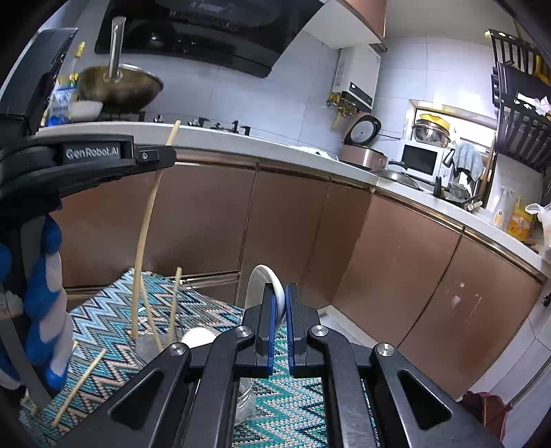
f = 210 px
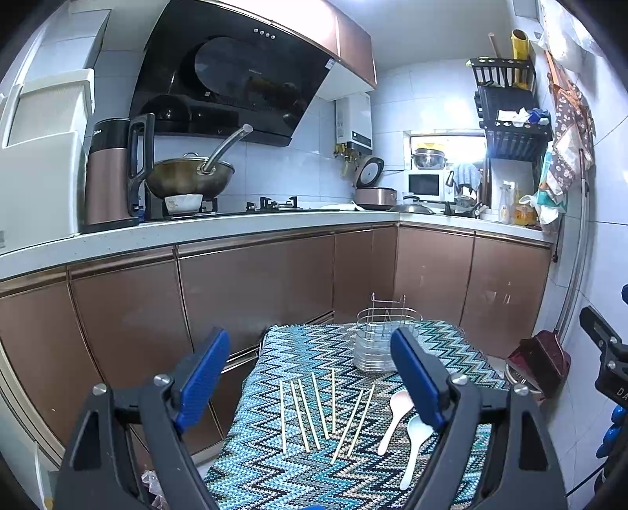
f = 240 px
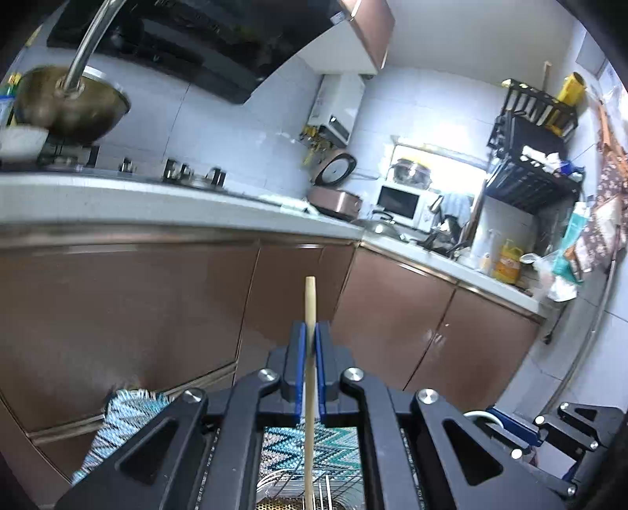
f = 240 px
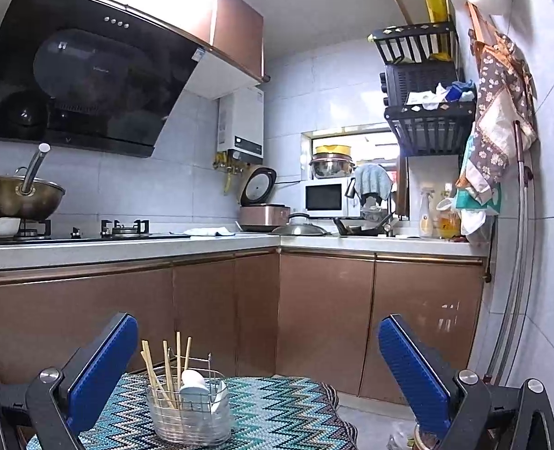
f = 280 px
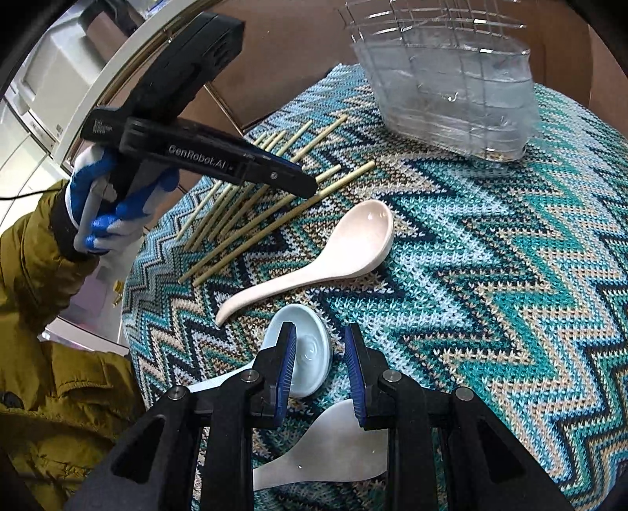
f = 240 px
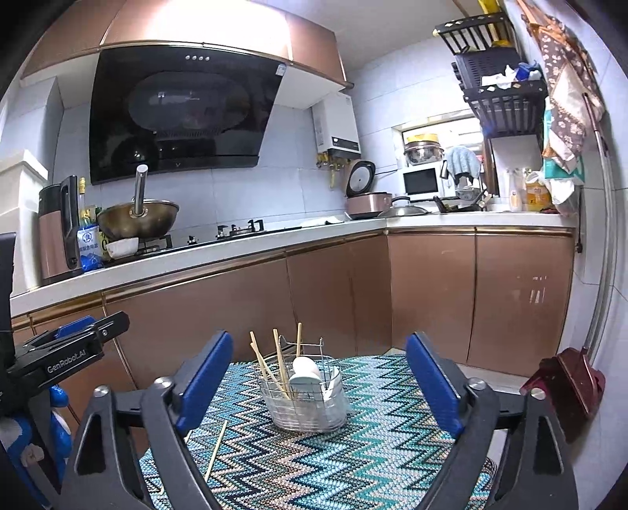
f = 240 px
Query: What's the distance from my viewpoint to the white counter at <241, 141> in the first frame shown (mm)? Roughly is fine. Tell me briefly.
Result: 461 mm from the camera.
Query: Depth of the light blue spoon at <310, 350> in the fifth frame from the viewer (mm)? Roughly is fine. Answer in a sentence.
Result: I'd say 120 mm.
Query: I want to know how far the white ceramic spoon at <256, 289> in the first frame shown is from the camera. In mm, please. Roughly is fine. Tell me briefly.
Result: Maybe 131 mm.
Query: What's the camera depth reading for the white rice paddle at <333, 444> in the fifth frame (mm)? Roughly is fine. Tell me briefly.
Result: 95 mm from the camera.
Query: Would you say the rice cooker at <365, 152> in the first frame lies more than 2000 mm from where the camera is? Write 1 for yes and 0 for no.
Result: 0
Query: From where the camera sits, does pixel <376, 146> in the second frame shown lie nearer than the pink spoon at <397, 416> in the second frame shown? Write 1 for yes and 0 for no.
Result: 0
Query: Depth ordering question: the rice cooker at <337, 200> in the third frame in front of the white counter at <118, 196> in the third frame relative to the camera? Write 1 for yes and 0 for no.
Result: 0
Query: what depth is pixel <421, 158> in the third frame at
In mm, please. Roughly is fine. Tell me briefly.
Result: Roughly 1364 mm from the viewpoint.
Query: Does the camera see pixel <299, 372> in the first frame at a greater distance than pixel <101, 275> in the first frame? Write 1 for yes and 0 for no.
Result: 0
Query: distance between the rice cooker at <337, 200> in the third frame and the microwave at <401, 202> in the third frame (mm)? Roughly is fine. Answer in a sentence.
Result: It comes to 407 mm.
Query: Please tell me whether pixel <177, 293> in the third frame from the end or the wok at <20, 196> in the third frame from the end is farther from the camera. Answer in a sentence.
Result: It would be pixel <177, 293> in the third frame from the end.
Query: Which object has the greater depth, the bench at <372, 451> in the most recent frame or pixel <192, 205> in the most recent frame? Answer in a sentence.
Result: The more distant is pixel <192, 205> in the most recent frame.
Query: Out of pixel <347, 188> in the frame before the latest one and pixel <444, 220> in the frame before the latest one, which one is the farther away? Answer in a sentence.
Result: I'd go with pixel <347, 188> in the frame before the latest one.
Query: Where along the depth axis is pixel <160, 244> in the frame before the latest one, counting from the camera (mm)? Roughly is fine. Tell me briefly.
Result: About 286 mm.
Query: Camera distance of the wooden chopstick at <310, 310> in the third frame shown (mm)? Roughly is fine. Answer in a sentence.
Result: The camera is 137 mm from the wooden chopstick at <310, 310> in the third frame shown.
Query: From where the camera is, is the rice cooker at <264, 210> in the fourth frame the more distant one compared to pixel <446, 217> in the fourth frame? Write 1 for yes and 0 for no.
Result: 1
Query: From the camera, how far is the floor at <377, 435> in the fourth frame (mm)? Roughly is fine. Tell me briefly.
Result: About 872 mm.
